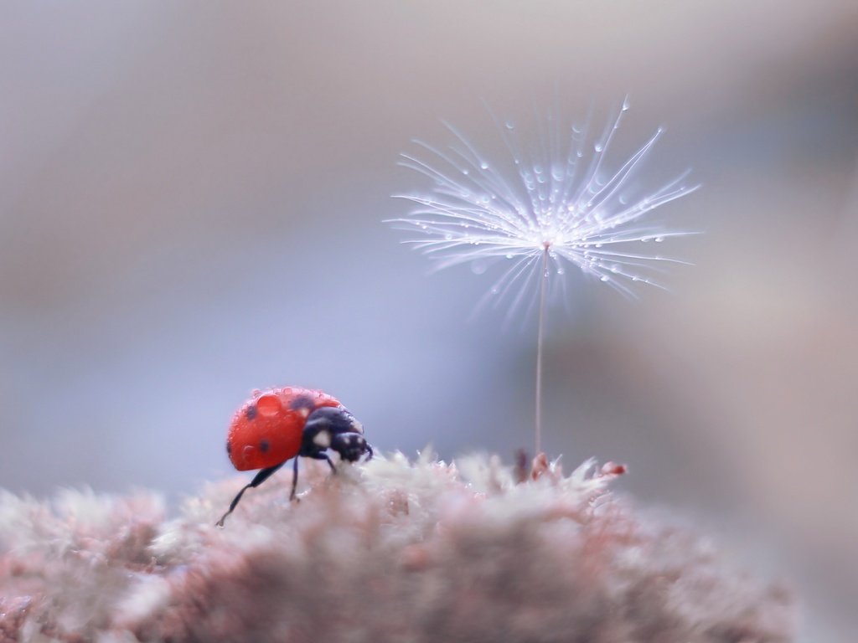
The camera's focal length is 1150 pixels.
<question>Depth to the ladybug at (x=291, y=433), please. In meters, please. Round it. Digits only.</question>
<answer>0.05</answer>
<question>i need the depth for the dandelion seed
In meters, please. Round it. Digits only.</question>
<answer>0.06</answer>
<question>Find the distance between the point at (x=405, y=491) and the camera. In meters, please. Round it. Digits only.</question>
<answer>0.05</answer>
<question>Give me the range from the camera to the point at (x=312, y=425). In meters, please. Round it. Digits only.</question>
<answer>0.05</answer>
<question>From where this photo was taken, how far away is the point at (x=133, y=520)? In meters, please. Round it. Digits only.</question>
<answer>0.05</answer>
<question>Now find how far the dandelion seed at (x=540, y=214) is from the point at (x=405, y=491). In meters, please. Round it. Digits only.</question>
<answer>0.02</answer>
<question>What distance is the point at (x=597, y=552) from the camera at? In meters, please. Round it. Digits only.</question>
<answer>0.04</answer>
<question>Please compute the straight-line distance between the point at (x=312, y=425) and the point at (x=133, y=520). In meters, please. Round it. Digits only.</question>
<answer>0.01</answer>
